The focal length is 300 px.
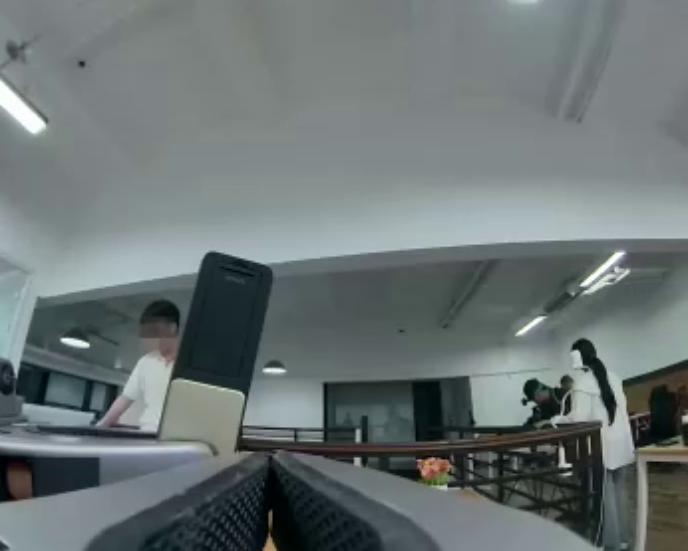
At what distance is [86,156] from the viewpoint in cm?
253.2

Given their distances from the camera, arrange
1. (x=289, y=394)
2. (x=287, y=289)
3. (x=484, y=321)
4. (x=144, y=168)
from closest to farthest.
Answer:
1. (x=144, y=168)
2. (x=287, y=289)
3. (x=289, y=394)
4. (x=484, y=321)

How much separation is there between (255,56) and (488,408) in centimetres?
720.2

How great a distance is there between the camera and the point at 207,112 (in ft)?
8.34

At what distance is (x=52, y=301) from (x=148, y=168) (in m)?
1.91

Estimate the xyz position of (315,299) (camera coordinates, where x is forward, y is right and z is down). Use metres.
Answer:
(5.757, -0.542, 0.457)

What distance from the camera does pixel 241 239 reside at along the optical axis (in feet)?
7.54

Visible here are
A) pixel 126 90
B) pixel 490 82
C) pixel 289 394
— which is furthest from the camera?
pixel 289 394

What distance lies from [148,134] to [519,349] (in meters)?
7.89

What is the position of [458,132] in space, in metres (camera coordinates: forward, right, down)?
(2.609, 1.052, -1.266)

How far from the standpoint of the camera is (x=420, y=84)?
8.378 ft

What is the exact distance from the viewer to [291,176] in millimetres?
2552

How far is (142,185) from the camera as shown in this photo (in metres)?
2.76

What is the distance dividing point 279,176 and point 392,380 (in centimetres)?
520.6

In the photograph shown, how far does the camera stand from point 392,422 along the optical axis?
6.01 meters

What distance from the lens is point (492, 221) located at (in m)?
2.17

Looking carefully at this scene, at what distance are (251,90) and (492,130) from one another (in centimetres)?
218.3

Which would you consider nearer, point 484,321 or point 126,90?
point 126,90

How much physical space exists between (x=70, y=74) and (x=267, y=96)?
188.4cm

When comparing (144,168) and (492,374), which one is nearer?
(144,168)

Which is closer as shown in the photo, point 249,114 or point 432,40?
point 432,40

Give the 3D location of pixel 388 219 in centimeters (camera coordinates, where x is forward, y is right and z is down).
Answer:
(225.6, 33.4, -40.9)

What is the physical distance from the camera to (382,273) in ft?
17.05
